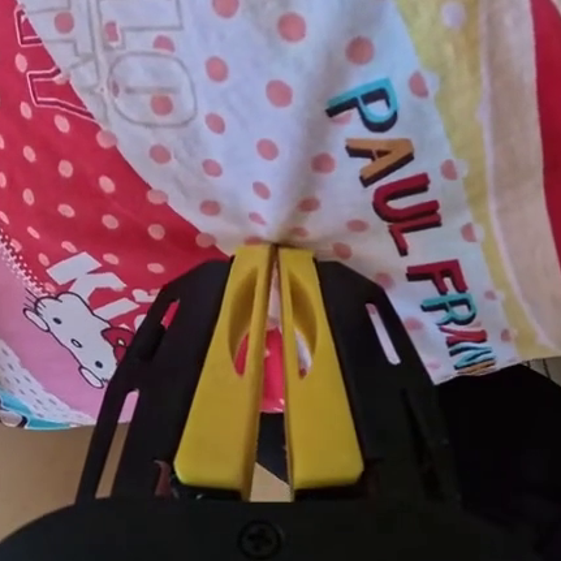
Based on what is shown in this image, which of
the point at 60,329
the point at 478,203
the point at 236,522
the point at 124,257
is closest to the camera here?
the point at 236,522

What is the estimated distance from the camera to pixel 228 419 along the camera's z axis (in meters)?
0.07

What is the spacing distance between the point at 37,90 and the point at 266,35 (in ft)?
0.30

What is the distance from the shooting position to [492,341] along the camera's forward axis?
14.1 cm

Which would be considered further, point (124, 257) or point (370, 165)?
point (124, 257)

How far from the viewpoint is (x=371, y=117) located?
0.09 metres

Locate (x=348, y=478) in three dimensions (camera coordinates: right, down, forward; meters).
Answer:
(0.013, 0.038, 0.064)

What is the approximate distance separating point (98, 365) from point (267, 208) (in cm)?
16.3

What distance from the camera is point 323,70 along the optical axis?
8.4 centimetres

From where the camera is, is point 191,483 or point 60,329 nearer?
point 191,483

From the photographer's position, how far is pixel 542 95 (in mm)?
77

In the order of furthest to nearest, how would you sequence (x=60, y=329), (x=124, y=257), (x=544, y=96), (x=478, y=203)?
(x=60, y=329), (x=124, y=257), (x=478, y=203), (x=544, y=96)

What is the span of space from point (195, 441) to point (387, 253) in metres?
0.09

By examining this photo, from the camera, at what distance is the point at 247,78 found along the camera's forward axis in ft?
0.29

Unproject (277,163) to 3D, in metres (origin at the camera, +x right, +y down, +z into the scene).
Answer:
(-0.001, -0.035, 0.105)

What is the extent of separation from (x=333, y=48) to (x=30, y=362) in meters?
0.29

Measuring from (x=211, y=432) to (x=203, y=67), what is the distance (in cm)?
9.3

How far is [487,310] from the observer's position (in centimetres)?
12.9

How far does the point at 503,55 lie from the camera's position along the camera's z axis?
72mm

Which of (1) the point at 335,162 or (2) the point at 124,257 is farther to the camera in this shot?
(2) the point at 124,257

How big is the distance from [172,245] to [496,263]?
0.12m

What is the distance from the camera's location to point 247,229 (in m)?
0.13

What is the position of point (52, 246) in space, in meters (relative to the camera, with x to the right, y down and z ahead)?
(-0.109, -0.015, 0.155)
